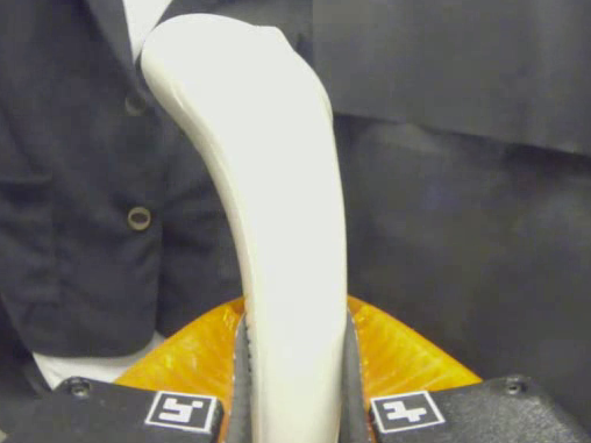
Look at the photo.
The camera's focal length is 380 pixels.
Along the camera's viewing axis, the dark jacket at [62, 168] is 29.0cm out.
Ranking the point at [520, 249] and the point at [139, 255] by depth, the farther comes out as the point at [520, 249].
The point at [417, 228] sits 64.5cm from the camera.
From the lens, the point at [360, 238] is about 74.2cm away.
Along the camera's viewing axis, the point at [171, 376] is 9.3cm out.
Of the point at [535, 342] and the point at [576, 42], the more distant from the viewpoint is the point at [535, 342].
